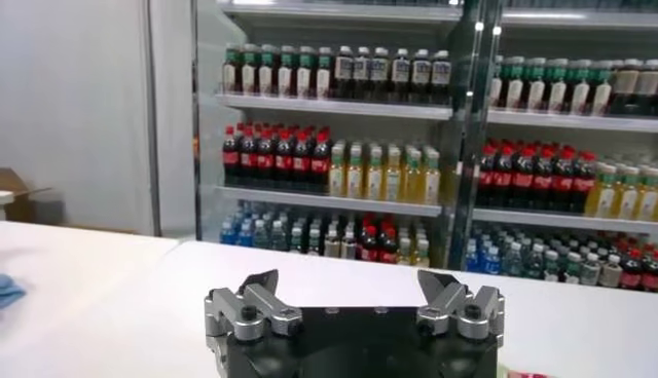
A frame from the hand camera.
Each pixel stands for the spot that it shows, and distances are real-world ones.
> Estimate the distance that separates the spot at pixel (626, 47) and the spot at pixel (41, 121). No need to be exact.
They're about 10 feet apart.
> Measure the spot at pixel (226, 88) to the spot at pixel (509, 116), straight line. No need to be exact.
Looks like 3 feet.
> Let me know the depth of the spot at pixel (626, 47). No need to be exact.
About 4 feet from the camera.
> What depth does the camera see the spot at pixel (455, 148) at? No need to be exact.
4 feet or so.
